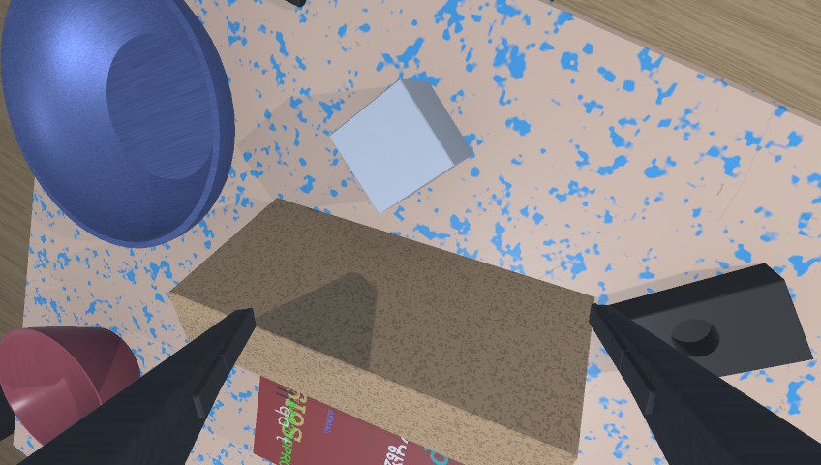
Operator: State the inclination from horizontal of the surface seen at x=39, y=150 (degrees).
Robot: 78
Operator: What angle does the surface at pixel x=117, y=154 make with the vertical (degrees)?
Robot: 61
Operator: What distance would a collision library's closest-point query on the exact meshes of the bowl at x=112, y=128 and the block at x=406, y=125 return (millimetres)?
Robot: 56
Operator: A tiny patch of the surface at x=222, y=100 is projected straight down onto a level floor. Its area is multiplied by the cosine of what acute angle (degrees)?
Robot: 82
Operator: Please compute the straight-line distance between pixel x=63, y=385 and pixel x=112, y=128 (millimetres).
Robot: 211
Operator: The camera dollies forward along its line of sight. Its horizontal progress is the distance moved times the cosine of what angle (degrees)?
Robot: 65
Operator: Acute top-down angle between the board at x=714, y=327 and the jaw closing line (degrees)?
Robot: 25
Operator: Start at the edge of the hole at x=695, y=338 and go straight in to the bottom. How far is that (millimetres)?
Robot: 12
